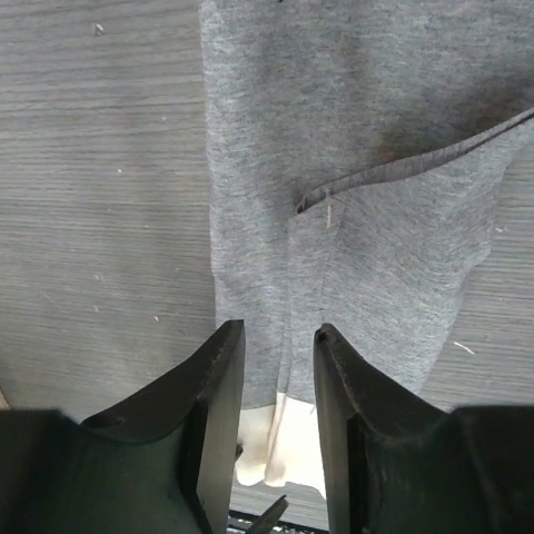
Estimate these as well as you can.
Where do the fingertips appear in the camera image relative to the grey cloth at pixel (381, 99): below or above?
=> below
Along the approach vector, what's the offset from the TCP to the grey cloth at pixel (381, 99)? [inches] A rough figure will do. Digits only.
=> 2
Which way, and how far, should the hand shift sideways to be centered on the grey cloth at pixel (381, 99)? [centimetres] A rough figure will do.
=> 3 right
